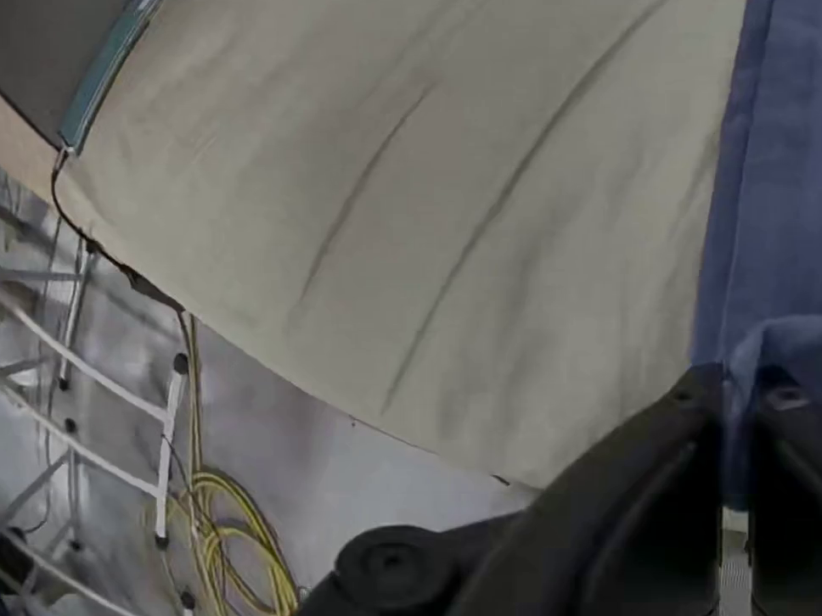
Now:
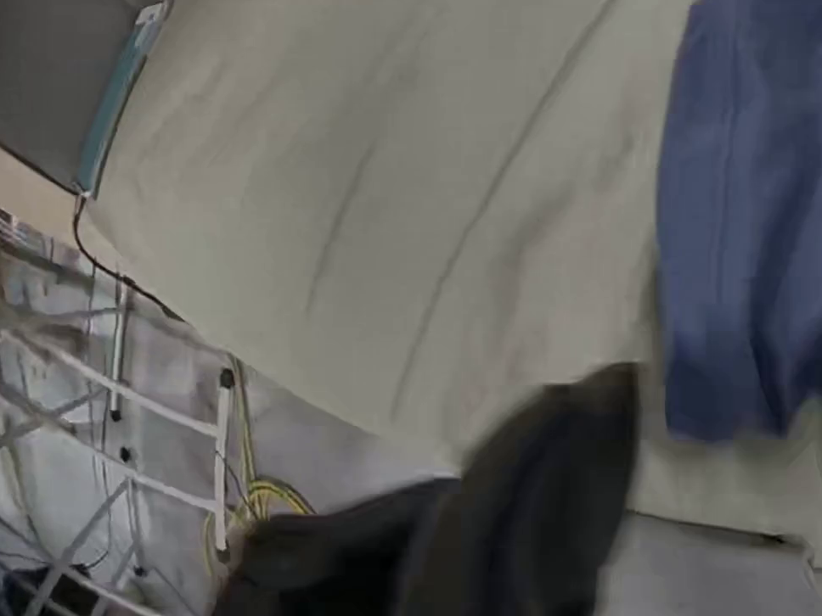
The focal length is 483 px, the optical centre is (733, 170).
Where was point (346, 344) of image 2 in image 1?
[342, 332]
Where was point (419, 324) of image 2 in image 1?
[422, 318]
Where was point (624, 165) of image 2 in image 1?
[637, 182]
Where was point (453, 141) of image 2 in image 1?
[470, 144]
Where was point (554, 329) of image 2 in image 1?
[560, 332]
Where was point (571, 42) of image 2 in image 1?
[592, 64]
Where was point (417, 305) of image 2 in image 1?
[421, 299]
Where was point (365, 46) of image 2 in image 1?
[384, 43]
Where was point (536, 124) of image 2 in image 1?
[554, 136]
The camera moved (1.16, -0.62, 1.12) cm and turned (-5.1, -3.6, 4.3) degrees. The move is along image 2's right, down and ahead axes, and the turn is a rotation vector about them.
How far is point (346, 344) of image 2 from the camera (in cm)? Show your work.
Match in image 1: (342, 332)
Lens distortion: too large to triangulate
Estimated depth ≈ 12.0 cm
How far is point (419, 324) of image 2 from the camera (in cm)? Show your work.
Match in image 1: (422, 318)
Lens distortion: too large to triangulate
Estimated depth ≈ 12.4 cm
